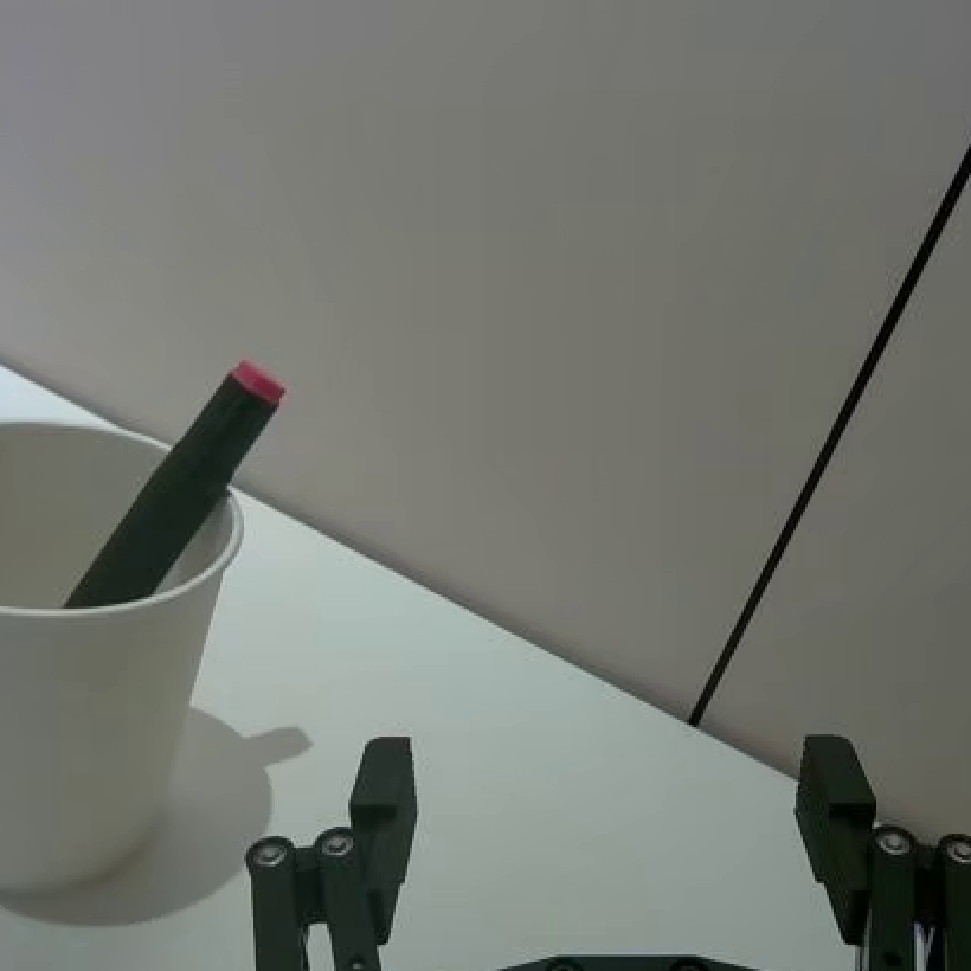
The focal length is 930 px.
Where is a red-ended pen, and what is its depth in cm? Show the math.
Pixel: (190, 479)
Edges: (149, 477), (205, 517)
Size in the image = sqrt((205 - 149)^2 + (517 - 477)^2) = 69 px
True size: about 1.7 cm
Depth = focal length * true size / size in the image = 930 * 1.7 / 69 = 22.9 cm
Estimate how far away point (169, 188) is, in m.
0.410
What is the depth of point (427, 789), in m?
0.336
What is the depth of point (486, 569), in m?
0.433
